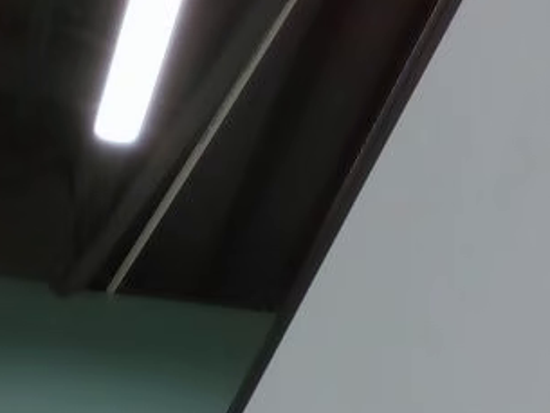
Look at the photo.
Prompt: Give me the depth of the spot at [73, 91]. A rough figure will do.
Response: ~2.5 meters

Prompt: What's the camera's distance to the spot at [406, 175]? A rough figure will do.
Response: ~0.6 meters

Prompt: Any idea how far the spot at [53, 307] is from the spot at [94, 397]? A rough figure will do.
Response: ~0.3 meters

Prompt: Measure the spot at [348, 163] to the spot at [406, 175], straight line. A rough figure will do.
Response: ~2.2 meters

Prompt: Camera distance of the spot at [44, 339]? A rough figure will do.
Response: ~2.3 meters

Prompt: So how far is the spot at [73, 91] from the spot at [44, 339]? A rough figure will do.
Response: ~0.6 meters

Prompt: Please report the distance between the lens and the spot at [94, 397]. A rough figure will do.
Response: ~2.2 meters

